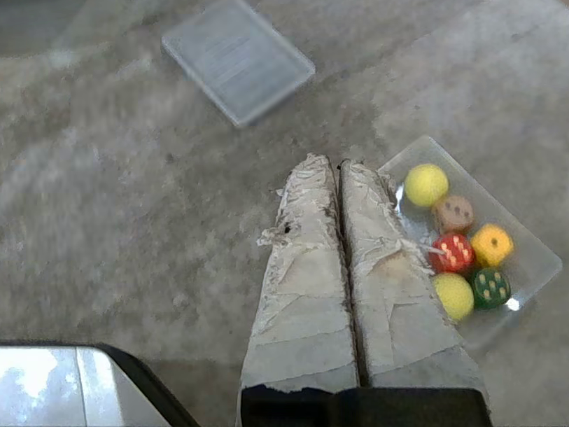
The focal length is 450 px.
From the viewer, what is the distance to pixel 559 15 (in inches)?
32.72

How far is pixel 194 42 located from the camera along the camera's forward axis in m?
0.89

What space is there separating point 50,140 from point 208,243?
0.37 meters

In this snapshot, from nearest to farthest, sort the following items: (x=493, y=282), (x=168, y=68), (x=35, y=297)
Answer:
(x=493, y=282) < (x=35, y=297) < (x=168, y=68)

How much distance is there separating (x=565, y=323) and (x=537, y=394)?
4.30 inches

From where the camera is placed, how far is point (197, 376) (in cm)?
65.9

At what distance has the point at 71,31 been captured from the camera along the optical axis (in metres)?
0.93

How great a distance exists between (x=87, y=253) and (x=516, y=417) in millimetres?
679

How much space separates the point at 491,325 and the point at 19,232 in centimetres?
76.5

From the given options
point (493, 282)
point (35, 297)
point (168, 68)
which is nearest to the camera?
point (493, 282)

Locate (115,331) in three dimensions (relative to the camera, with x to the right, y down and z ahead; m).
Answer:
(-0.256, 0.179, 0.694)

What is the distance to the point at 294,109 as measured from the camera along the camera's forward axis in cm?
80.6

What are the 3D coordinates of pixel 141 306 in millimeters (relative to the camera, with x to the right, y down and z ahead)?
(-220, 143, 705)

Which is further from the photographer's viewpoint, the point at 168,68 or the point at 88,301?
the point at 168,68

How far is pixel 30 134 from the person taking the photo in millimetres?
844

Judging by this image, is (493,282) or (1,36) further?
(1,36)

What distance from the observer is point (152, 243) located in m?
0.74

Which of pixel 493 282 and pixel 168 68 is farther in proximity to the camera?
pixel 168 68

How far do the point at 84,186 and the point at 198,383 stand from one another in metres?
0.39

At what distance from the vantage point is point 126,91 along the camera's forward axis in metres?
0.86

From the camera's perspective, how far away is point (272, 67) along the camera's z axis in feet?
2.77

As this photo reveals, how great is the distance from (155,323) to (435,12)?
30.13 inches

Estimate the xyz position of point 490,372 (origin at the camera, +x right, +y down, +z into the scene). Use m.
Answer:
(0.285, 0.219, 0.617)
